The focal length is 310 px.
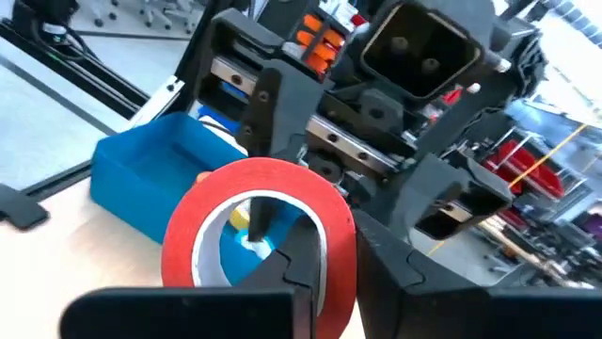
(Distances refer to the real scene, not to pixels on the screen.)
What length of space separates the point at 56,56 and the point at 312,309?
0.606 m

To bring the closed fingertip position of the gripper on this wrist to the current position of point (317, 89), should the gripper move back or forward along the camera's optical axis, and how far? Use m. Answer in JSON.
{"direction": "forward", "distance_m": 0.033}

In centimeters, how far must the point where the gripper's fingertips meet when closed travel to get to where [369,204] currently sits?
6.6

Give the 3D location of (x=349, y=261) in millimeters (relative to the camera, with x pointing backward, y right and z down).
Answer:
(-89, 14, 26)

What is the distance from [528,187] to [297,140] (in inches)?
213.91

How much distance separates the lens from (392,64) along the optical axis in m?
0.152

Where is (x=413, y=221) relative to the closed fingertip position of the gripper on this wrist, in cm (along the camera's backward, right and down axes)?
(-3.7, 4.3, 0.6)

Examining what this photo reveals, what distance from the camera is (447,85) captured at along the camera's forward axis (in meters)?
0.149

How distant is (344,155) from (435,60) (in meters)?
0.066

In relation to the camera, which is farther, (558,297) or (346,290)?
(346,290)

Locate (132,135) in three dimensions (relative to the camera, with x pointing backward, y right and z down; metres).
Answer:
(-0.361, -0.204, -0.043)

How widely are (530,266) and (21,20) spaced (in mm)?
3080

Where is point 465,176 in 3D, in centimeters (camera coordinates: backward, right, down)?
(-15.3, 8.2, 0.3)

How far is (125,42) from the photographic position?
9.115ft

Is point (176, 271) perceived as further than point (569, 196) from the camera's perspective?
No

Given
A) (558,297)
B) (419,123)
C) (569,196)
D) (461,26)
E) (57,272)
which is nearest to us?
(558,297)

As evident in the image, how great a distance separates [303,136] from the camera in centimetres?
13.8

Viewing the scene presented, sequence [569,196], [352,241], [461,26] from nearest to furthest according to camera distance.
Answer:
[352,241], [461,26], [569,196]

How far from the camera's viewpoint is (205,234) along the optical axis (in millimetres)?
96

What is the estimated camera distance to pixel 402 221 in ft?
0.469

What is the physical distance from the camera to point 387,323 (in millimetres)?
65

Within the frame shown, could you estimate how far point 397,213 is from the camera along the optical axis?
5.65 inches

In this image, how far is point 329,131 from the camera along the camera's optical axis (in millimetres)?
166

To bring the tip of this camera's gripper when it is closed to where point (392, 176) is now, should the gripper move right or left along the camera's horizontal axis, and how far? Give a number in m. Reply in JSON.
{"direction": "right", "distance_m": 0.039}

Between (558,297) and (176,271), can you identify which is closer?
(558,297)

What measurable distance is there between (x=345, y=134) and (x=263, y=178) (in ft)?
0.280

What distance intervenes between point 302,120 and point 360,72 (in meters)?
0.051
